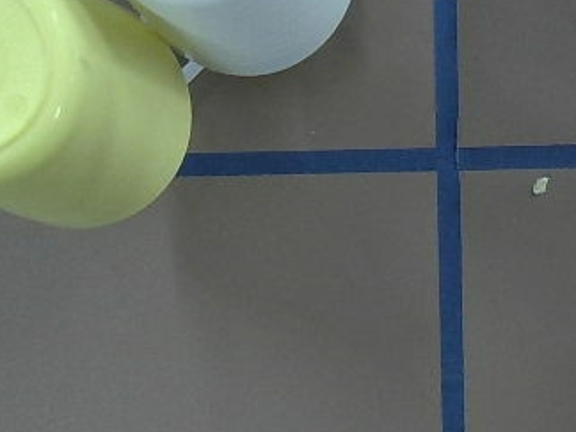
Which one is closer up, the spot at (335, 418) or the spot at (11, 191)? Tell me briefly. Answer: The closer one is the spot at (11, 191).
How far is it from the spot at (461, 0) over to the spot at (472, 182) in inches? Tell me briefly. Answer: Approximately 3.0 inches.
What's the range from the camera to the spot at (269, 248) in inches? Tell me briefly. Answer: The spot at (269, 248) sits about 14.0 inches away.
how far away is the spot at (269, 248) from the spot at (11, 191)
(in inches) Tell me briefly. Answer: 5.9 inches or so.
